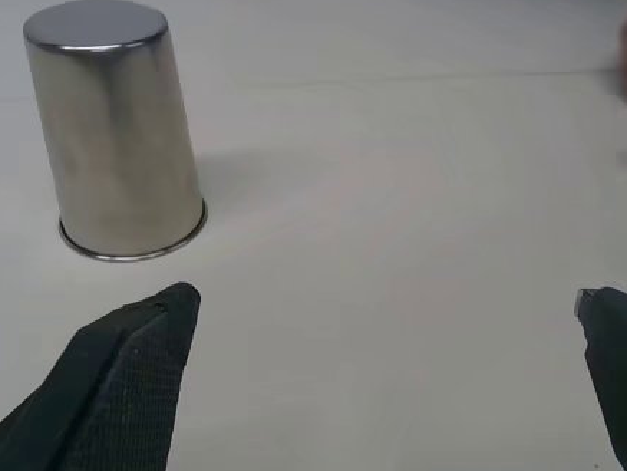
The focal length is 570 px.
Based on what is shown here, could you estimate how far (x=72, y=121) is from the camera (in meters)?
0.204

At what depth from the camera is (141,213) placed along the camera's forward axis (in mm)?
229

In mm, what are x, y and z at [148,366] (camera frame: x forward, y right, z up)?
(80, -23, -18)

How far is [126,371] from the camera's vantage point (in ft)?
0.240

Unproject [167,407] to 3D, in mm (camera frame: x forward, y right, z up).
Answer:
(88, -22, -27)

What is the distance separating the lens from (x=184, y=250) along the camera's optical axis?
238mm

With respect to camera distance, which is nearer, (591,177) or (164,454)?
(164,454)

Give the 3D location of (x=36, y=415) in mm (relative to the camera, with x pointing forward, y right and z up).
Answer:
(64, -31, -20)

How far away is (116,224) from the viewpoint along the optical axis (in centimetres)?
22.9

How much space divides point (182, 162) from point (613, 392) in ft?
0.599

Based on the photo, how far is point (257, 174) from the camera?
282 millimetres

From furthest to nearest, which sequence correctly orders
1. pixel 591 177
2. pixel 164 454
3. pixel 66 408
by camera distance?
pixel 591 177 → pixel 164 454 → pixel 66 408

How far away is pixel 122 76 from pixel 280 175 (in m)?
0.101

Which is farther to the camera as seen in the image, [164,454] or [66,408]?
[164,454]

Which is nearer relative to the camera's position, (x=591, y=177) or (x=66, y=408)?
(x=66, y=408)

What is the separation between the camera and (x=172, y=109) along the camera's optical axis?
8.48 inches

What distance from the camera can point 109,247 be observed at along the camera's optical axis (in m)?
0.233

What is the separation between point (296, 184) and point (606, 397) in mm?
203

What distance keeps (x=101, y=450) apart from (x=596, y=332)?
0.076m

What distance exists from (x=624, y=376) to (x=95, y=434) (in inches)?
2.87

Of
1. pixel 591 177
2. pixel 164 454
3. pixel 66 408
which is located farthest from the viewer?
pixel 591 177

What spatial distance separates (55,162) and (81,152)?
1.3 cm

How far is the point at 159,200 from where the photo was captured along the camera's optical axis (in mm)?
229
